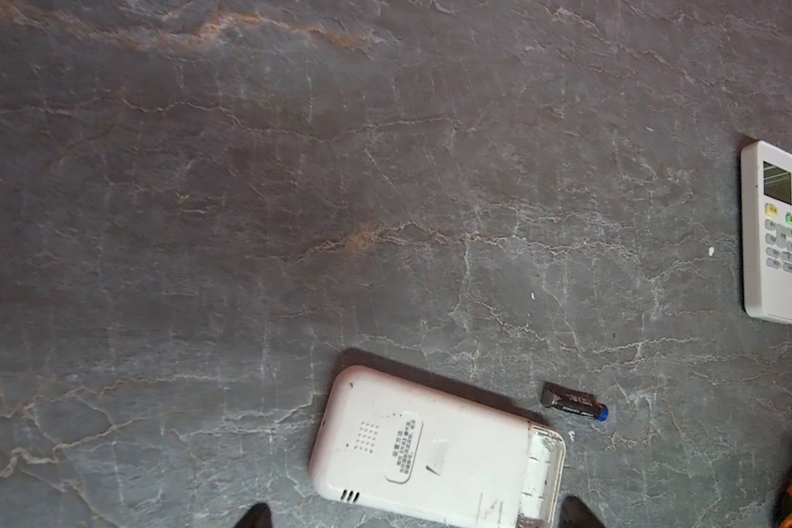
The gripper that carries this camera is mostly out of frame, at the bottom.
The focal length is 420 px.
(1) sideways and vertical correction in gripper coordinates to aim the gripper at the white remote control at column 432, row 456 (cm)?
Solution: right by 0.9 and down by 6.8
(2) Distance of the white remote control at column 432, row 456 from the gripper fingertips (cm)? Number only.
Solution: 10.5
